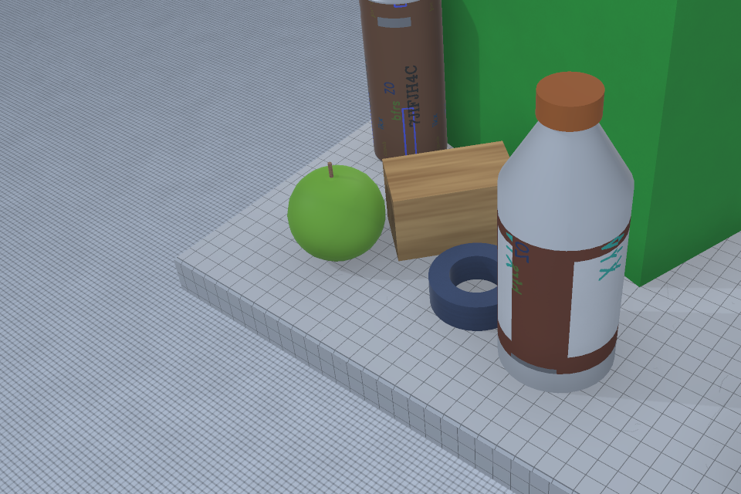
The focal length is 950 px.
spatial distance the bottle located at (562, 241) to the block located at (443, 198): 0.143 m
the block located at (443, 198) depth estimate: 0.572 m
deeper of the bottle located at (562, 241) and the spot at (504, 16): The spot at (504, 16)
spatial distance the spot at (651, 307) to the spot at (329, 363): 0.190 m
the spot at (329, 363) distance to camera: 0.555 m
the spot at (252, 145)-the spot at (613, 198) closer to camera: The spot at (613, 198)
